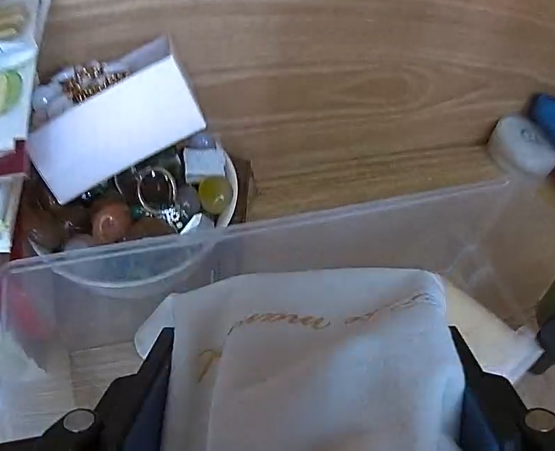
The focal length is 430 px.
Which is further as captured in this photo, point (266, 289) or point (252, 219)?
point (252, 219)

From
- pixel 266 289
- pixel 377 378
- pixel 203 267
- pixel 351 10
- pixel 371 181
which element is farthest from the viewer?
pixel 371 181

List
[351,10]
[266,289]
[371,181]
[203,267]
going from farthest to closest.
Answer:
[371,181] → [351,10] → [203,267] → [266,289]

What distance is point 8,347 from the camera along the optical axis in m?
0.128

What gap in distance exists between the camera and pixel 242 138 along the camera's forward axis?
270 millimetres

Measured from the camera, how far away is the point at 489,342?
15.2 cm

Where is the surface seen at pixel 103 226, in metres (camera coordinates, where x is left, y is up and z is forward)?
(0.073, 0.000, 0.171)

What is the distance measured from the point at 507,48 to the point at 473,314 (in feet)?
0.757

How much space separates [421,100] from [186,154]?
0.186m

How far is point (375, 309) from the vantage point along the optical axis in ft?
0.347

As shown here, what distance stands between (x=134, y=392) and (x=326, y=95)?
22.7 cm

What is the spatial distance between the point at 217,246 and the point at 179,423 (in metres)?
0.088

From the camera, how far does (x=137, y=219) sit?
181mm

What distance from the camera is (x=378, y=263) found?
0.713ft

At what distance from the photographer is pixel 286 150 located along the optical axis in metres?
0.291

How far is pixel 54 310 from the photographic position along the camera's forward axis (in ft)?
0.550

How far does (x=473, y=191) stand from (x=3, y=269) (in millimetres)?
211

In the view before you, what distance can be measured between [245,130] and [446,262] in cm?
15.0

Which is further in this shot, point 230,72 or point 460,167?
point 460,167

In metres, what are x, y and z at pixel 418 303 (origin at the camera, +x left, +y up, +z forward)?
(-0.035, -0.020, 0.104)

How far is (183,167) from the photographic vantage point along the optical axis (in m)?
0.205

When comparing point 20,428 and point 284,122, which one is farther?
point 284,122

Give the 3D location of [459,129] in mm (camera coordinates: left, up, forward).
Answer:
(-152, 82, 335)
